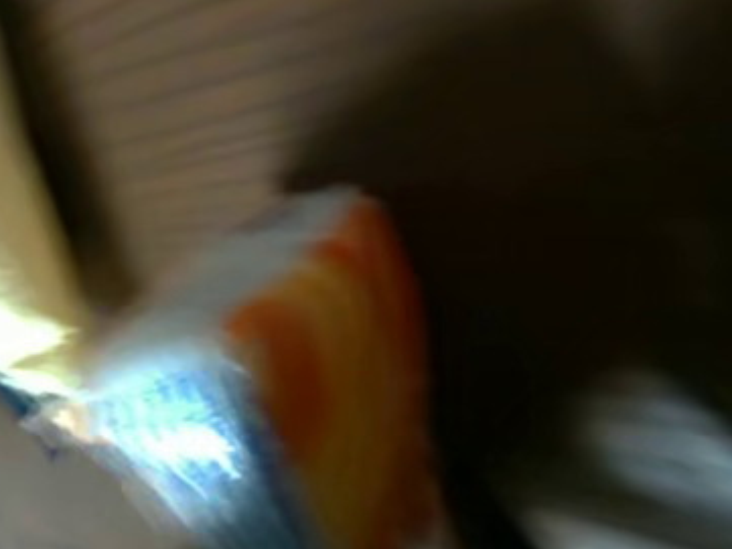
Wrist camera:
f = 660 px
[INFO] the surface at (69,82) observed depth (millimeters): 131
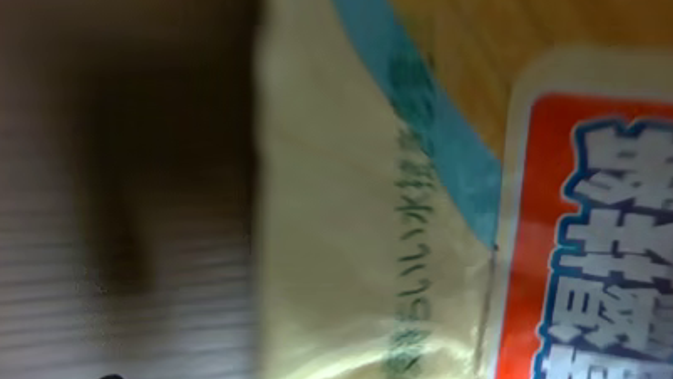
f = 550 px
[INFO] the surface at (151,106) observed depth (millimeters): 121
